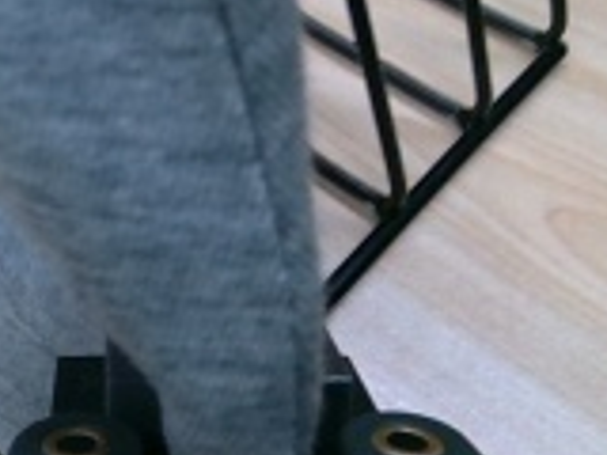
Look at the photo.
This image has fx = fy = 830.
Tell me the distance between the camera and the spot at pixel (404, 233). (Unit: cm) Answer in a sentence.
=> In this image, the depth of the spot at pixel (404, 233) is roughly 18 centimetres.
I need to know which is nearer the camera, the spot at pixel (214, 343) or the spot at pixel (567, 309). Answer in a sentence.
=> Of the spot at pixel (214, 343) and the spot at pixel (567, 309), the one in front from the camera's view is the spot at pixel (214, 343).
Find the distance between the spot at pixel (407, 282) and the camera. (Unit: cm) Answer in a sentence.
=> The estimated depth of the spot at pixel (407, 282) from the camera is 17 centimetres.
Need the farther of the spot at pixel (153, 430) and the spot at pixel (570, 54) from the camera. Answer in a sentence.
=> Between the spot at pixel (570, 54) and the spot at pixel (153, 430), the one that lies farther from the camera is the spot at pixel (570, 54).
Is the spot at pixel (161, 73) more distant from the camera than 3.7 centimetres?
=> yes
